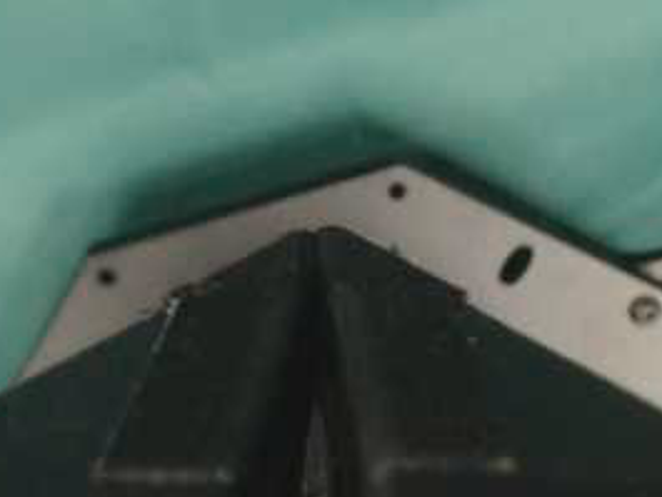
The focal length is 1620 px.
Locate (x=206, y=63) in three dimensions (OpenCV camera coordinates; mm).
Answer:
(-29, -43, 378)

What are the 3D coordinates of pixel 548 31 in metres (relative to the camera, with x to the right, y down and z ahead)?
(0.051, -0.051, 0.383)

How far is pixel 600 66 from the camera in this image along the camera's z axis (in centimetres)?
38.9

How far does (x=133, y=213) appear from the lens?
15.67 inches

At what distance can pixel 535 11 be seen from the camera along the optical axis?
0.38 m

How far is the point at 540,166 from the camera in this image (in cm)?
39.8

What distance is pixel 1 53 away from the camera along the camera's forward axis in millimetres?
373

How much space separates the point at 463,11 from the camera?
380 mm

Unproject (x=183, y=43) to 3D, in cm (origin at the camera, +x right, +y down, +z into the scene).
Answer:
(-3.4, -4.7, 37.5)

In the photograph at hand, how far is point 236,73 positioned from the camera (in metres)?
0.38

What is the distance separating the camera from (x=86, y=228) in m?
0.40

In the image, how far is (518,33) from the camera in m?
0.38
